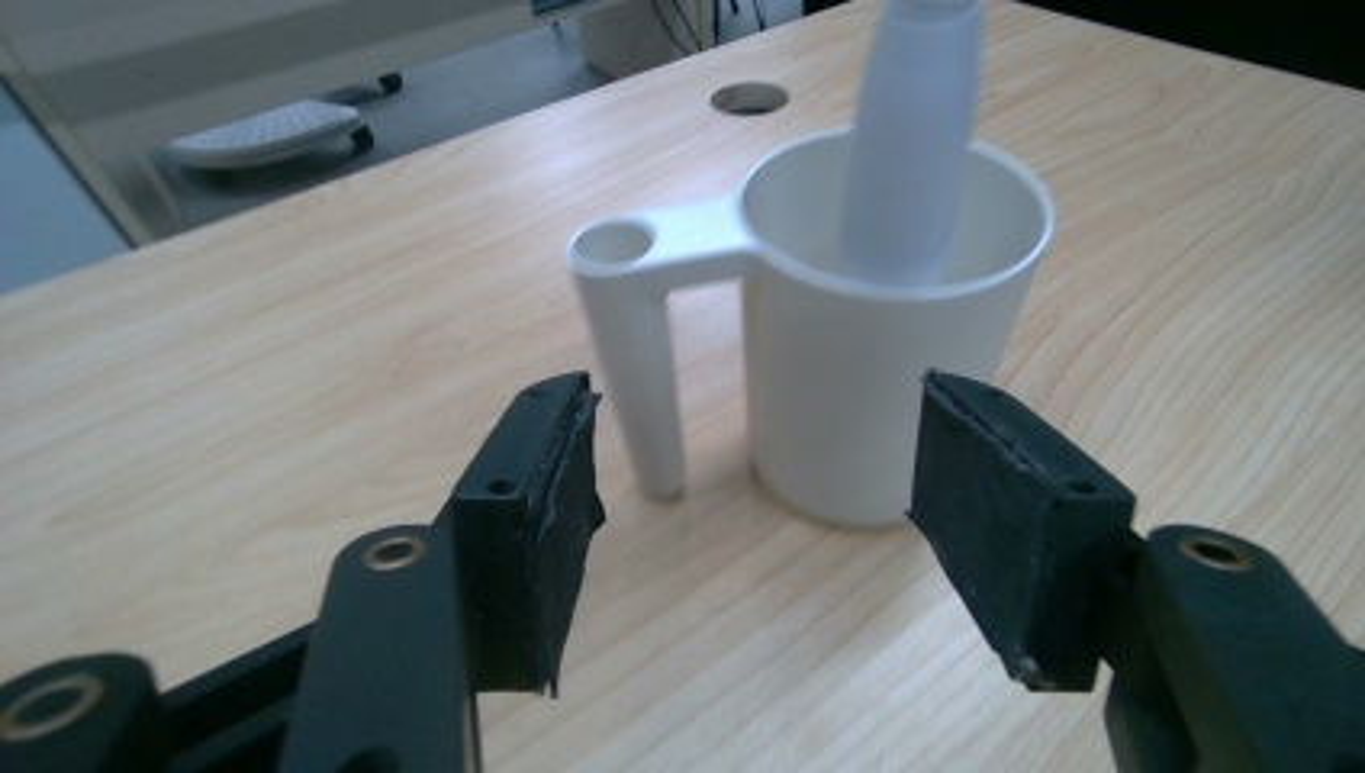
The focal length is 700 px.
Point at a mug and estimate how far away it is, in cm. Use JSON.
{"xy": [845, 336], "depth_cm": 16.3}
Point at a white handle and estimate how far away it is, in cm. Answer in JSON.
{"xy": [645, 252], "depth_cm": 17.0}
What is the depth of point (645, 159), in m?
0.394
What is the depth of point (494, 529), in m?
0.069
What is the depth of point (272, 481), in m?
0.252
